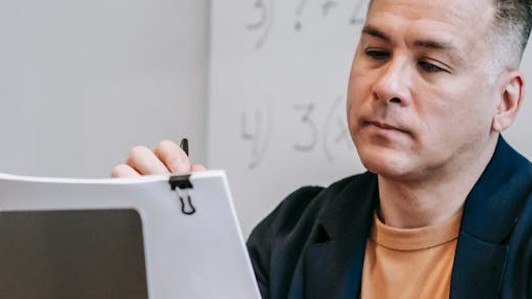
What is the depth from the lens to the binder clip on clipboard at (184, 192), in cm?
96.4
